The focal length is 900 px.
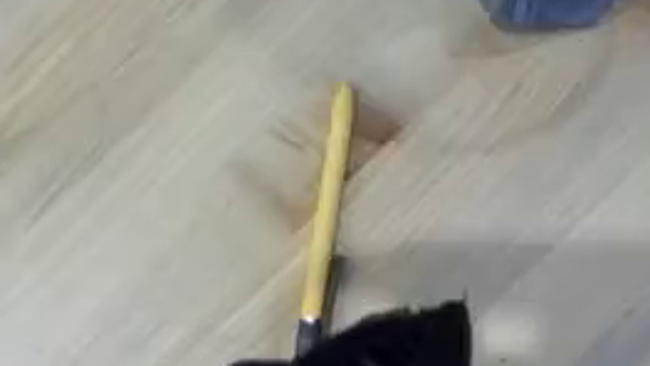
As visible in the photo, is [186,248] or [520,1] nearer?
[520,1]

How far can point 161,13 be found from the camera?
467 mm

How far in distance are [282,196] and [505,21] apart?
0.444 ft

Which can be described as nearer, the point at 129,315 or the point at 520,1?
the point at 520,1

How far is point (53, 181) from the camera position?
464 mm

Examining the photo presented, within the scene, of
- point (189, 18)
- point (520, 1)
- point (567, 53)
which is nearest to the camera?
point (520, 1)

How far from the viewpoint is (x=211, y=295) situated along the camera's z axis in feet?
1.451

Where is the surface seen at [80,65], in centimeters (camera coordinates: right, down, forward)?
(-11.6, -5.6, 47.0)

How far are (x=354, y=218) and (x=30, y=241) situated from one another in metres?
0.156

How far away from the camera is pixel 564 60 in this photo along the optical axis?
1.408ft

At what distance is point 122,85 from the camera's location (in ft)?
1.526

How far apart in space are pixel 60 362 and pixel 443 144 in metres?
0.210

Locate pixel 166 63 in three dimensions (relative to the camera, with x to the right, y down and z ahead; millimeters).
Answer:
(-75, -57, 463)

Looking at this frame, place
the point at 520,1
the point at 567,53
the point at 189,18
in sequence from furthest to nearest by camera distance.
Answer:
the point at 189,18, the point at 567,53, the point at 520,1

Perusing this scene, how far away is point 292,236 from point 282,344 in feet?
0.171

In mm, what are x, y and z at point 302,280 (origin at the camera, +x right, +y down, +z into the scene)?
(-10, 47, 435)

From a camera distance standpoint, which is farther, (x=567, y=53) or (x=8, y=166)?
(x=8, y=166)

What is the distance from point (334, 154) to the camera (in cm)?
43.4

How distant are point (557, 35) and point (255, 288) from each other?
0.190 m

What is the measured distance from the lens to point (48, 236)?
1.510 feet

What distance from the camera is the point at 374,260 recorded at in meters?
0.431

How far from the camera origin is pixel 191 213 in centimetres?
45.0

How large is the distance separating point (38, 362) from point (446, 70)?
0.240 metres
